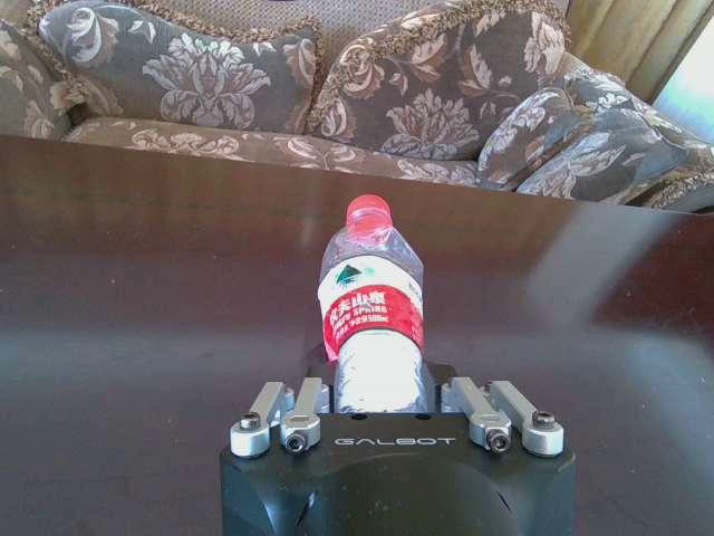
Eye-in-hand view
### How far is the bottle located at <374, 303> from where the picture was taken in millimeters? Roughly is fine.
214 mm

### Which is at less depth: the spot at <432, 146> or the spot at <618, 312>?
the spot at <618, 312>

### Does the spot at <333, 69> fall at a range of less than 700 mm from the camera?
no

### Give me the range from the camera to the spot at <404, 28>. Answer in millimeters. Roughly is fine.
1231 mm

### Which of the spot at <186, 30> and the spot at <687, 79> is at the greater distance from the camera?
the spot at <687, 79>

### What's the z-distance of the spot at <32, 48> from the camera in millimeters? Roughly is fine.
1021 mm

